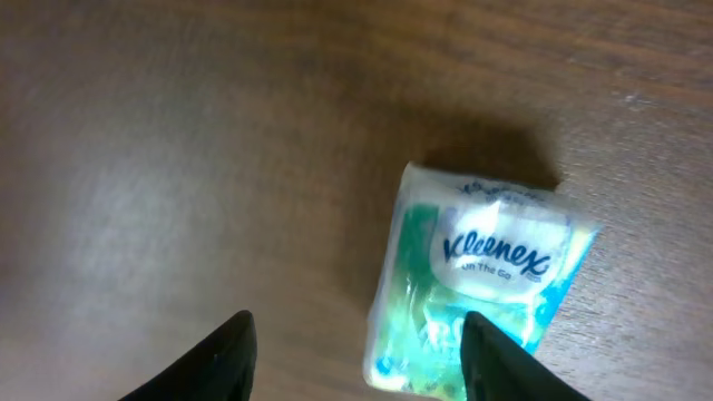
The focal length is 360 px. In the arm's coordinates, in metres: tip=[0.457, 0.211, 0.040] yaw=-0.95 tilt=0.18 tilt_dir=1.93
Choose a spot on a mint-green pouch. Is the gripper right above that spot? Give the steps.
Mint-green pouch: pixel (491, 238)
Where the gripper would land: (373, 248)
Error right in the image ≈ 0.034 m
Error up in the image ≈ 0.022 m
Image right, in the arm's axes = (cos(yaw), sin(yaw)) = (cos(-0.95), sin(-0.95)) = (0.582, -0.813)
Image up, in the arm's axes = (-sin(yaw), cos(yaw)) = (0.813, 0.582)
Move = error right × image right + error up × image up = 0.034 × (0.582, -0.813) + 0.022 × (0.813, 0.582) = (0.038, -0.015) m
New position = tip + move = (0.457, 0.211) + (0.038, -0.015) = (0.495, 0.196) m
Distance to move = √(0.038² + (-0.015)²) = 0.041 m
Lined up (within 0.02 m)? 0.041 ≥ 0.02, so no
